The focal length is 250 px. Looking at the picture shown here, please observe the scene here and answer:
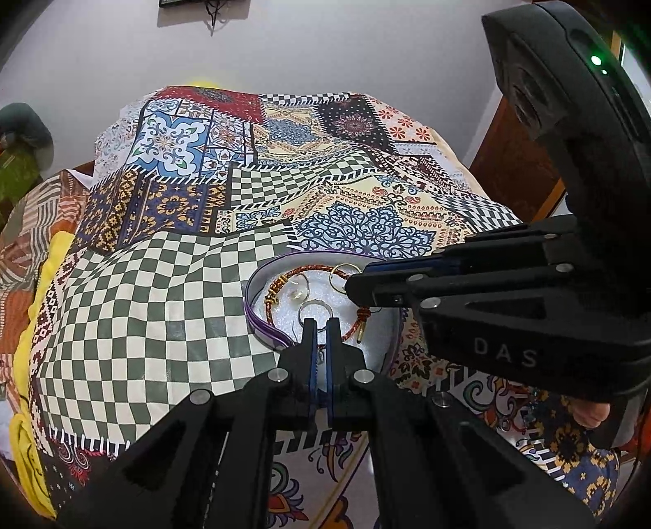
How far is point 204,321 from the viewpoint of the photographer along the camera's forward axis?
0.513ft

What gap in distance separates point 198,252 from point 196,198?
10.8cm

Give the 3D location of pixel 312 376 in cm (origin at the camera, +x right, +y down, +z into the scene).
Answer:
(-0.5, 3.9, 8.3)

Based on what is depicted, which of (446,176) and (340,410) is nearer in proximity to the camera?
(340,410)

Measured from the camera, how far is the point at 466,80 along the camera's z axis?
4.014 feet

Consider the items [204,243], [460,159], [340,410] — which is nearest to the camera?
[340,410]

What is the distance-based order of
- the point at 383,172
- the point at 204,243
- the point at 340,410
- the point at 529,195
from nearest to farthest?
the point at 340,410
the point at 204,243
the point at 383,172
the point at 529,195

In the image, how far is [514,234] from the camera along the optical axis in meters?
0.105

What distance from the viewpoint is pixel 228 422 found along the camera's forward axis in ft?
0.202

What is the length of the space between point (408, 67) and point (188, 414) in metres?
1.678

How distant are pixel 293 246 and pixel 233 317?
0.074m

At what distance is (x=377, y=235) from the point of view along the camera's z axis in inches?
8.81

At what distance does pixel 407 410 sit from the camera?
63mm

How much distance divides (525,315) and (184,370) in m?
0.177

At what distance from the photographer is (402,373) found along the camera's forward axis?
15.1cm

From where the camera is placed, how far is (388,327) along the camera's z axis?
0.145m

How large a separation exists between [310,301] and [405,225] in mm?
134

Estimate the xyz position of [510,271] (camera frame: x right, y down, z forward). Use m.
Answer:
(0.066, 0.003, 0.073)

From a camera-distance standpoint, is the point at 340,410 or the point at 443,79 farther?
the point at 443,79

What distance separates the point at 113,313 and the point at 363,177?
0.959 ft

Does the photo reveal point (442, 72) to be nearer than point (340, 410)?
No

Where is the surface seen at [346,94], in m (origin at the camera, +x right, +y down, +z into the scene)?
(0.059, -0.469, 0.582)

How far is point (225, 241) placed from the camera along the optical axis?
0.221 meters
